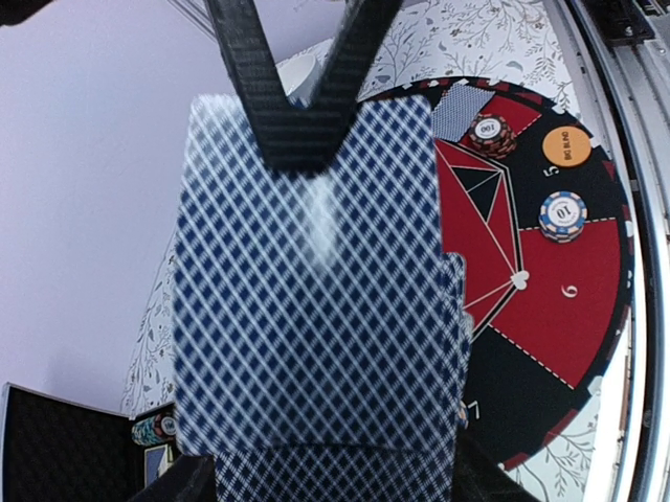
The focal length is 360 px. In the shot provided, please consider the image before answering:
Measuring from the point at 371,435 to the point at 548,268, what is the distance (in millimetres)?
252

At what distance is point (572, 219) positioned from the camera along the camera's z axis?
24.3 centimetres

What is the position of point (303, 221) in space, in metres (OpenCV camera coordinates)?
(-0.006, -0.006, 0.077)

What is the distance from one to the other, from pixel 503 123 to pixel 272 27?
66.0 centimetres

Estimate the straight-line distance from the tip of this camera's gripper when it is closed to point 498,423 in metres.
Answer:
0.199

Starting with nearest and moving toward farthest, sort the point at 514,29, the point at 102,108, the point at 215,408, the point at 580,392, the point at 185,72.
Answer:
the point at 215,408 < the point at 580,392 < the point at 514,29 < the point at 102,108 < the point at 185,72

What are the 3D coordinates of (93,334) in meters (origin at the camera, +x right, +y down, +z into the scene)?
(-0.433, 0.158, 0.536)

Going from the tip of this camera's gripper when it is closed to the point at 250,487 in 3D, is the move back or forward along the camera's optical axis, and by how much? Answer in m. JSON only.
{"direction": "back", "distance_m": 0.028}

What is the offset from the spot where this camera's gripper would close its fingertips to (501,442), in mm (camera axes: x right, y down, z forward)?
(126, 94, 124)

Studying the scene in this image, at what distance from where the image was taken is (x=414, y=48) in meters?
0.482

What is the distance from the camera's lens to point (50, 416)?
0.334 meters

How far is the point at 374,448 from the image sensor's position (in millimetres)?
66

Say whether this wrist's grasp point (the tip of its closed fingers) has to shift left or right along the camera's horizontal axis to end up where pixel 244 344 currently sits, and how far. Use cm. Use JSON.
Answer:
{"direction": "left", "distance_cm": 1.9}

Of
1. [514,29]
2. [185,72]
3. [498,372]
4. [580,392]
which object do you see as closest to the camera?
[580,392]

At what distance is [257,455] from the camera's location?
0.067m

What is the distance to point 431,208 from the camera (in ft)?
0.249

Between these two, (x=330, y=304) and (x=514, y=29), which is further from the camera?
(x=514, y=29)

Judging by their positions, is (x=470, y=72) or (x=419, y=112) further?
(x=470, y=72)

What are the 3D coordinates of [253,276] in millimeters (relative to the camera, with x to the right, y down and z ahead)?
(-16, 6, 73)

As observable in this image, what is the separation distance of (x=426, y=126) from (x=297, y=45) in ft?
2.725

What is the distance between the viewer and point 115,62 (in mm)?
568

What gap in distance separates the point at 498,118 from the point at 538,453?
0.299m

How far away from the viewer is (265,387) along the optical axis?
0.229 ft

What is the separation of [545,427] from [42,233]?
0.718 meters

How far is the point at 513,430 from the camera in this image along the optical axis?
21.8 centimetres

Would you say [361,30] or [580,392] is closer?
[361,30]

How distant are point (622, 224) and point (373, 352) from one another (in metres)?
0.278
